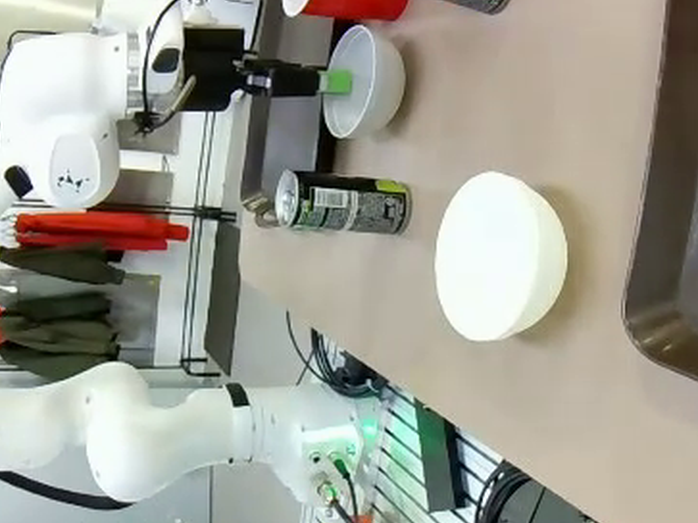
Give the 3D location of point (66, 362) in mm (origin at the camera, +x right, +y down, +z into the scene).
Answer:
(-1664, 560, 3870)

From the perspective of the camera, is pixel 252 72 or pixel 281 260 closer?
pixel 252 72

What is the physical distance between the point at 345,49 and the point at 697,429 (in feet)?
1.643

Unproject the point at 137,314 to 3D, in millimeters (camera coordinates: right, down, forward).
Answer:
(-1246, 292, 4000)

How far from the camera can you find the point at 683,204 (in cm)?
36.8

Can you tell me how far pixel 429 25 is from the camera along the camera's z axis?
0.634m

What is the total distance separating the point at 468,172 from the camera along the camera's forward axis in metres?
0.572

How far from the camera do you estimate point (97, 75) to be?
60.6 cm

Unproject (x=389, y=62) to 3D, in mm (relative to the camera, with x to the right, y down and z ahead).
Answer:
(37, -188, 643)

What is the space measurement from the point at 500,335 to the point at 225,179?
12.157 ft

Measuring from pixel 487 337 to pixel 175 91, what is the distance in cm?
35.4

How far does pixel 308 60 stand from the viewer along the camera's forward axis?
32.46 inches

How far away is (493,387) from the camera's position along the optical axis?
528 millimetres

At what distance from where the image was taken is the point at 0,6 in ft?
11.111

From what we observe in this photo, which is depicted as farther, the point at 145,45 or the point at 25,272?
the point at 25,272

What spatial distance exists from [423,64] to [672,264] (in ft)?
1.117

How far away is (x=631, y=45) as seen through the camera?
0.406 metres

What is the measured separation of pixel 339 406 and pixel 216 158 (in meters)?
3.205

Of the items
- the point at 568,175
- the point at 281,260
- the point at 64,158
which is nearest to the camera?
the point at 568,175

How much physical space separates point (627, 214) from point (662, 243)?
0.132ft

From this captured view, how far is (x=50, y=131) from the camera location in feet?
1.997

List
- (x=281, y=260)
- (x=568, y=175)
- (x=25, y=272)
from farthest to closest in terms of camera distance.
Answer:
1. (x=25, y=272)
2. (x=281, y=260)
3. (x=568, y=175)
